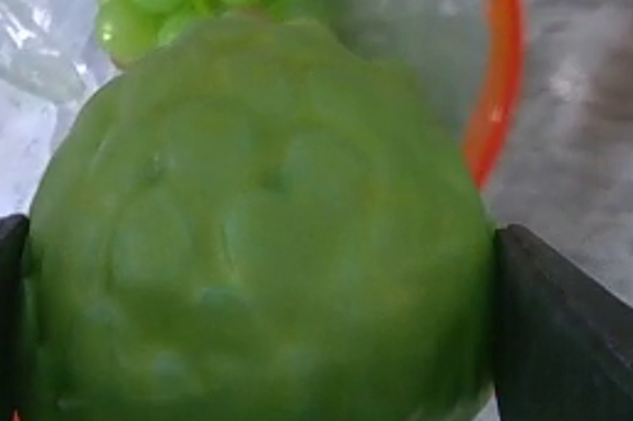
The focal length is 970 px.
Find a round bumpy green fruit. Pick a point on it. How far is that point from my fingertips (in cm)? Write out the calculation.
Where the fingertips would meet: pixel (257, 245), depth ~ 14.9 cm
Round bumpy green fruit: pixel (252, 274), depth ~ 11.1 cm
Ahead = object depth - fingertip depth = 11.1 - 14.9 = -3.8 cm
Right of the fingertips ~ 0.1 cm
Down from the fingertips ~ -0.1 cm
Total distance = sqrt(ahead**2 + right**2 + down**2) = sqrt((-3.8)**2 + 0.1**2 + (-0.1)**2) = 3.8 cm
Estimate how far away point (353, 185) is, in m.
0.12
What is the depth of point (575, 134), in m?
0.24
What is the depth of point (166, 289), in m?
0.11
